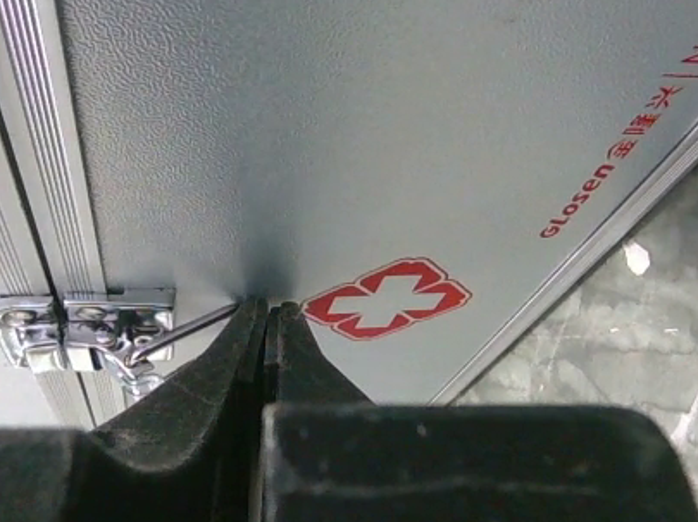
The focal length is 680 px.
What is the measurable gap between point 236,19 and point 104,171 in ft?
0.119

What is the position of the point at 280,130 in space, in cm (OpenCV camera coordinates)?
(-1.1, -2.0, 10.4)

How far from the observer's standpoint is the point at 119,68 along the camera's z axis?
0.088 m

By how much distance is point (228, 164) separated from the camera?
109mm

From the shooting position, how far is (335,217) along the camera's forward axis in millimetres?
127

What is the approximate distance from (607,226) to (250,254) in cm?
7.4

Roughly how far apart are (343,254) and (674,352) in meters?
0.068

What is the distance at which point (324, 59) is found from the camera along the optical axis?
0.093m

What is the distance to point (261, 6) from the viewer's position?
3.28 inches

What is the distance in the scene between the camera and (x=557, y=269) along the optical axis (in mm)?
159

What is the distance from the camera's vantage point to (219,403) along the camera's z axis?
0.085 meters

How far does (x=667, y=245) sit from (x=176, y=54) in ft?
0.336

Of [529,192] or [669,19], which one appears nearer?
[669,19]

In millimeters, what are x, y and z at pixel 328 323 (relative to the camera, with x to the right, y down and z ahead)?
(-5, 15, 166)

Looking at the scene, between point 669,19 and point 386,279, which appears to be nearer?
point 669,19

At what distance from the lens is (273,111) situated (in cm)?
10.0

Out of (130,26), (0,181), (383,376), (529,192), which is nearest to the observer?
(130,26)

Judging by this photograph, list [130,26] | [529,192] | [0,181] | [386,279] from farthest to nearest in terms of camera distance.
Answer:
1. [386,279]
2. [529,192]
3. [0,181]
4. [130,26]

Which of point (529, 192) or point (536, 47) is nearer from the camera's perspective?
point (536, 47)

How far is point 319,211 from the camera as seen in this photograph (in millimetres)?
124

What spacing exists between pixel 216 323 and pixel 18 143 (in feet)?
0.220

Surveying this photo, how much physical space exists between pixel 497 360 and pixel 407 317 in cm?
5.1

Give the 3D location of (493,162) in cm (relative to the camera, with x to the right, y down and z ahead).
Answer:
(2.5, -1.7, 12.0)
